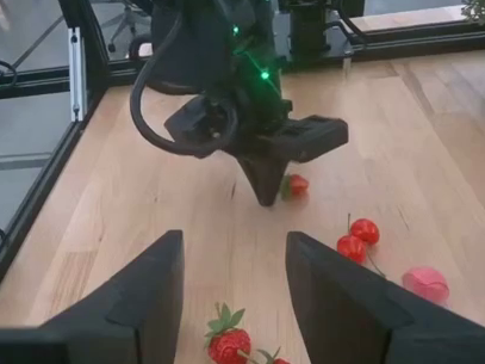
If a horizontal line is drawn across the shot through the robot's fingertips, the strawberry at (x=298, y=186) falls above it.
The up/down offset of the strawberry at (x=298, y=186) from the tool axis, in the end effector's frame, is 88 millimetres down.
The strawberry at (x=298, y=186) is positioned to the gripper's right.
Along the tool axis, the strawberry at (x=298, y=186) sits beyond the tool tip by 292 millimetres.
